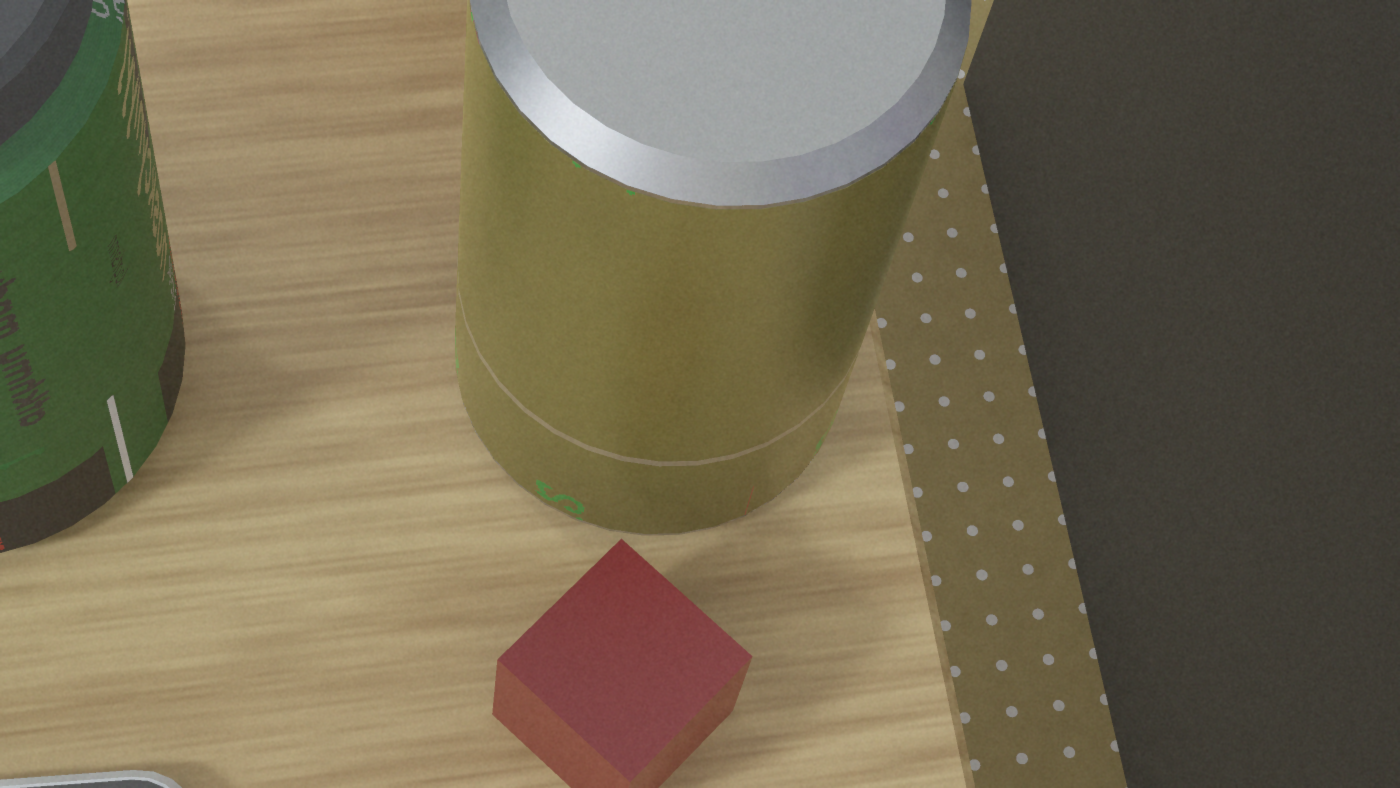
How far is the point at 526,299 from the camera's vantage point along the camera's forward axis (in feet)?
1.241

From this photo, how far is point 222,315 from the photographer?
0.450 metres

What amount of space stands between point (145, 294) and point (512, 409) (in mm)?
59

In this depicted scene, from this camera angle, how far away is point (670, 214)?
0.336 meters

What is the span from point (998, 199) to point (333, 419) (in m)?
1.065

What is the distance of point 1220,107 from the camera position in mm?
1126

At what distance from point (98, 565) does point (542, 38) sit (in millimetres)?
141

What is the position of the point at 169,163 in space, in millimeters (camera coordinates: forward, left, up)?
(461, 92, 40)

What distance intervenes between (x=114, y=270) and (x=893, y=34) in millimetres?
116

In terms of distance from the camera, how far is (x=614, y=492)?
1.382 feet

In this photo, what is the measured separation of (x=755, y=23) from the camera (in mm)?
340

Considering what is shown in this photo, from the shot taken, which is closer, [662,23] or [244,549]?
[662,23]

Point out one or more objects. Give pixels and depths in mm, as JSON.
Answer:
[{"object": "cube", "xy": [619, 678], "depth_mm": 401}]

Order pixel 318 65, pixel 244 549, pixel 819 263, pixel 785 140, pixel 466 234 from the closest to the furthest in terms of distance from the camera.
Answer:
pixel 785 140
pixel 819 263
pixel 466 234
pixel 244 549
pixel 318 65

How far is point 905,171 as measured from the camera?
0.349 meters

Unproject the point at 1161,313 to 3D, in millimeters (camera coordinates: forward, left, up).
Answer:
(1229, -213, 37)

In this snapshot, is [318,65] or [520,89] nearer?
[520,89]

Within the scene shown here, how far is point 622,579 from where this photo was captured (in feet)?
1.338
